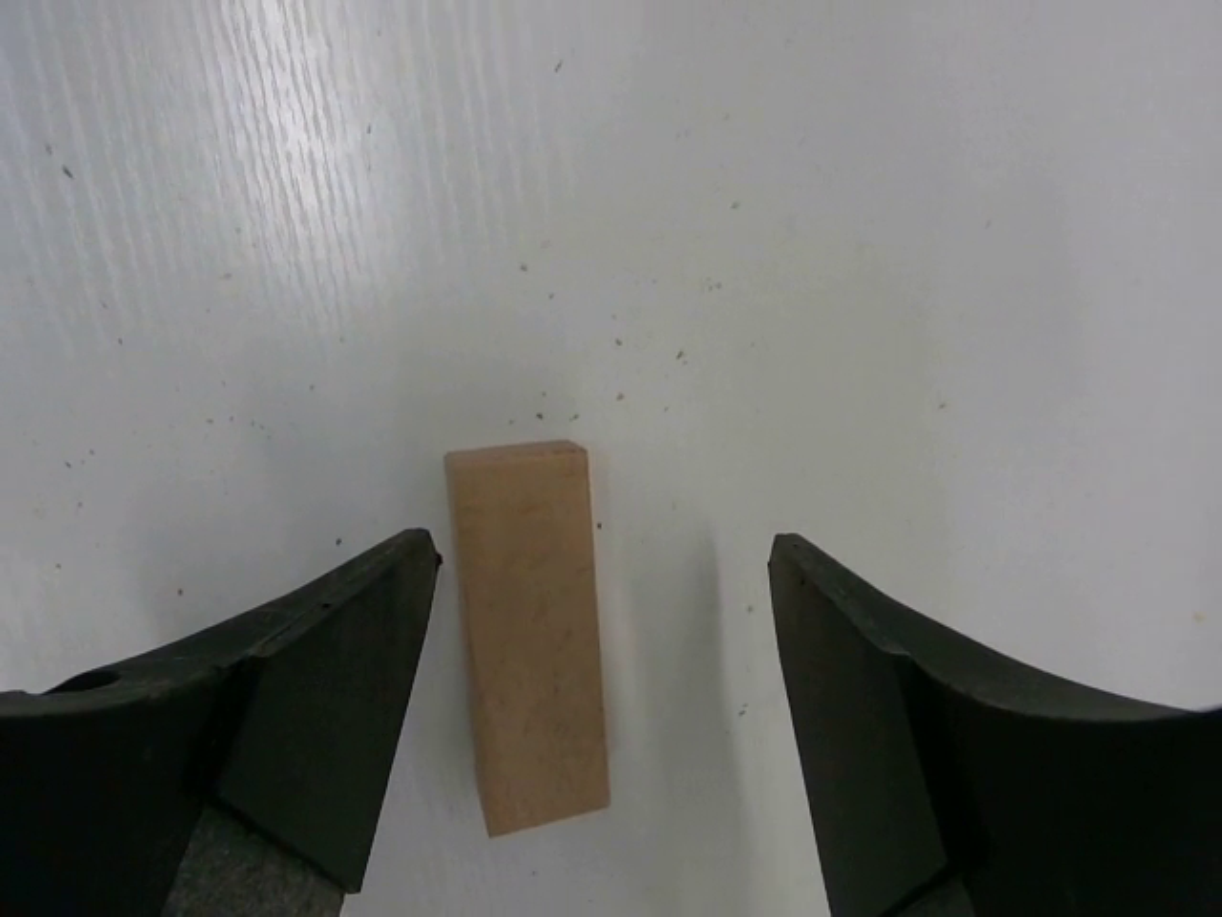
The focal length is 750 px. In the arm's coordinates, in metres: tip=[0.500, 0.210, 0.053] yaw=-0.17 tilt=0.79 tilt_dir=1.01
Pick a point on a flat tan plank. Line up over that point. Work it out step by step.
Flat tan plank: at (527, 631)
Going straight down, the gripper lands at: (573, 528)
Error right in the image ≈ -0.010 m
Error up in the image ≈ -0.022 m
Image right, in the arm's axes = (cos(yaw), sin(yaw)) = (cos(-0.17), sin(-0.17)) = (0.986, -0.169)
Image up, in the arm's axes = (-sin(yaw), cos(yaw)) = (0.169, 0.986)
Move = error right × image right + error up × image up = -0.010 × (0.986, -0.169) + (-0.022) × (0.169, 0.986) = (-0.014, -0.020) m
Target = tip + move = (0.500, 0.210) + (-0.014, -0.020) = (0.486, 0.190) m
Length of the move = √((-0.014)² + (-0.020)²) = 0.024 m
Lined up already (within 0.02 m)? 0.024 ≥ 0.02, so no
